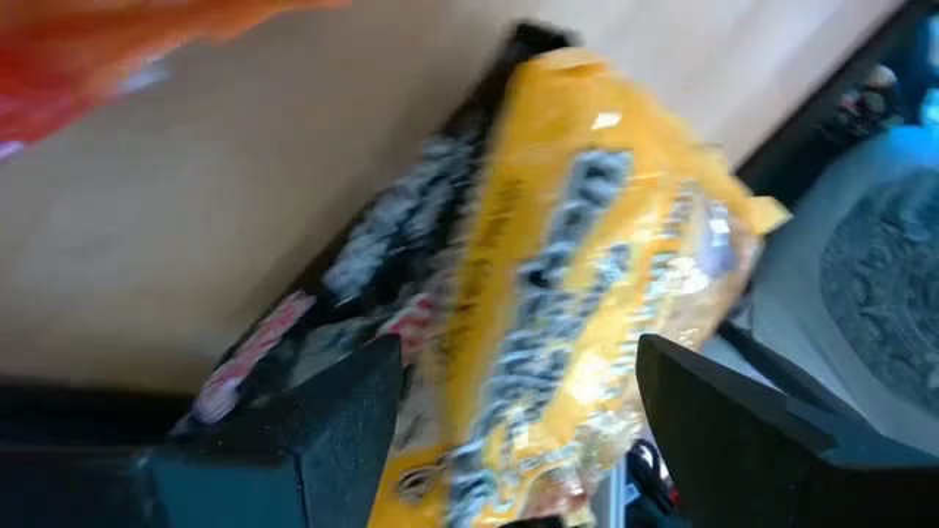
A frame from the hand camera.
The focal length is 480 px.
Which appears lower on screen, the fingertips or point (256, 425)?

point (256, 425)

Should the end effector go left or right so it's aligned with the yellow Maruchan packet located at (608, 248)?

right

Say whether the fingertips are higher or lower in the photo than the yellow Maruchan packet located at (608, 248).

lower

